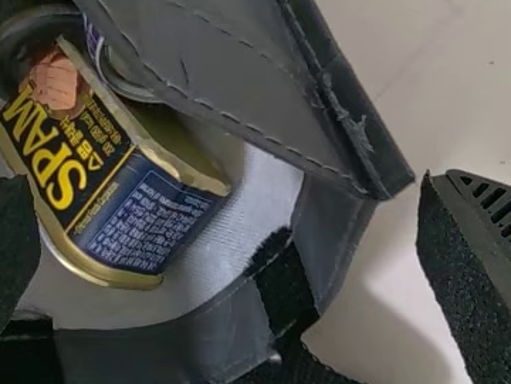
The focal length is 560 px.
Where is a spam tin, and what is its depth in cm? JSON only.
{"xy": [127, 188], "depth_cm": 18.4}
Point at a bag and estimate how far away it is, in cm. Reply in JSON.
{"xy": [264, 107], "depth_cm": 10.6}
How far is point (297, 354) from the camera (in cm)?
18.3
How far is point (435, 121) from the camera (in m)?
0.182
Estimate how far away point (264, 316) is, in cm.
19.2
